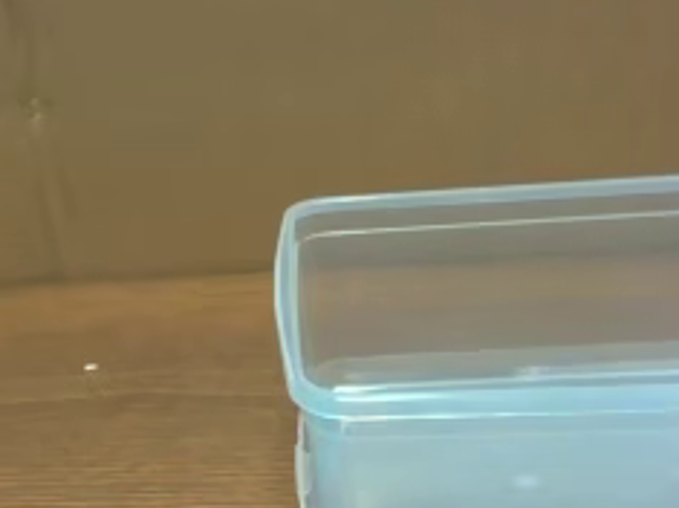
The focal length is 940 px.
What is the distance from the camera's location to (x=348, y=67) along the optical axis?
58.9 centimetres

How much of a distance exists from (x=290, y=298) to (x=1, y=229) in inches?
13.51

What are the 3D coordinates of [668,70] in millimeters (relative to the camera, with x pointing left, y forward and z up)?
(-193, 606, 109)

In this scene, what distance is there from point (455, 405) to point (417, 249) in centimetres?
15.7

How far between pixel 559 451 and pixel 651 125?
12.36 inches

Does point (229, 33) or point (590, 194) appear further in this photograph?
point (229, 33)

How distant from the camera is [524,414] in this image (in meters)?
0.299

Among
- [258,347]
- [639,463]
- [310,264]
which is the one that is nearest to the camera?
[639,463]

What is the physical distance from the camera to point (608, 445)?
37.1cm

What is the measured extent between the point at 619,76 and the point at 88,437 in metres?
0.382

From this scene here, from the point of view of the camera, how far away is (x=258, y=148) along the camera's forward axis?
1.991 feet

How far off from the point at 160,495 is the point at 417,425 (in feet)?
0.546

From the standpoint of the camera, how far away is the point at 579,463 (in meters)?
0.367

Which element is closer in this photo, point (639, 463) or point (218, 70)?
point (639, 463)

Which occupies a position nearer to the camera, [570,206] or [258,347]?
[570,206]

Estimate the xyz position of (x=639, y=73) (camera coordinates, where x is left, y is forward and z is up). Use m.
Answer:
(-0.176, 0.604, 0.107)

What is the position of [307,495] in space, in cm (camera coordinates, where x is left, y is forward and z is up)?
(1.5, 40.7, -10.6)

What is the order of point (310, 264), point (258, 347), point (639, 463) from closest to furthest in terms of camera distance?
point (639, 463) → point (310, 264) → point (258, 347)

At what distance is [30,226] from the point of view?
0.618 m

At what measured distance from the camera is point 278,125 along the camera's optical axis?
23.67 inches

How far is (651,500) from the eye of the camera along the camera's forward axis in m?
0.387

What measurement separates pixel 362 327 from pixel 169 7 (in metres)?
0.235

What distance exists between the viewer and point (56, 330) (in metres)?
0.570
